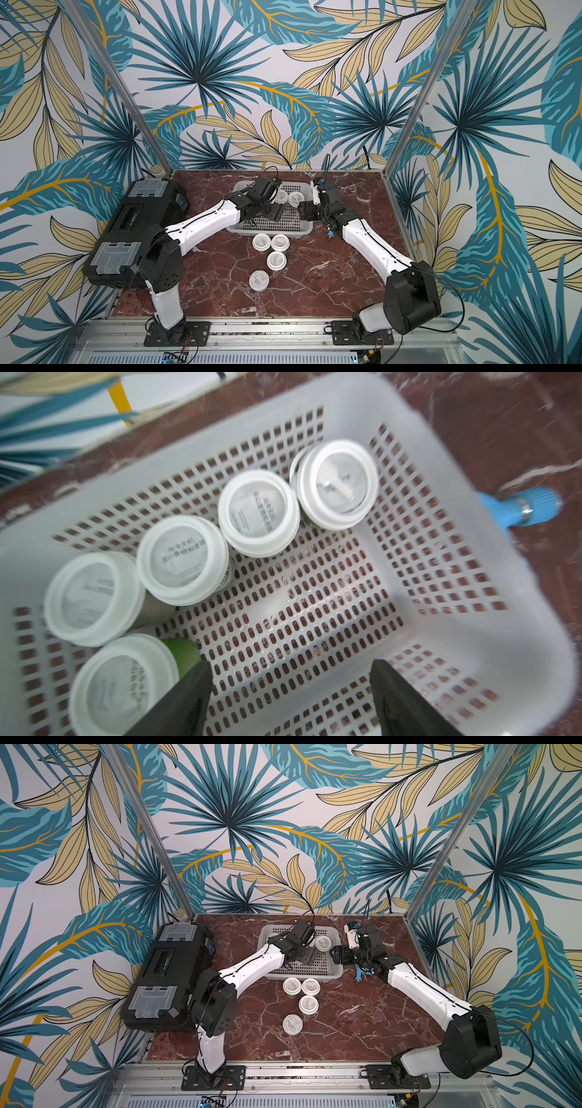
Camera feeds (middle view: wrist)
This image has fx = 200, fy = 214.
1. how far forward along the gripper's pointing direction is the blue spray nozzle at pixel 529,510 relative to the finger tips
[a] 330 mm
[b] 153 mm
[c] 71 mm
[b] 153 mm
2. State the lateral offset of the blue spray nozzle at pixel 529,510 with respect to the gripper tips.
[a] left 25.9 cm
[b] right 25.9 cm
[b] right 25.9 cm
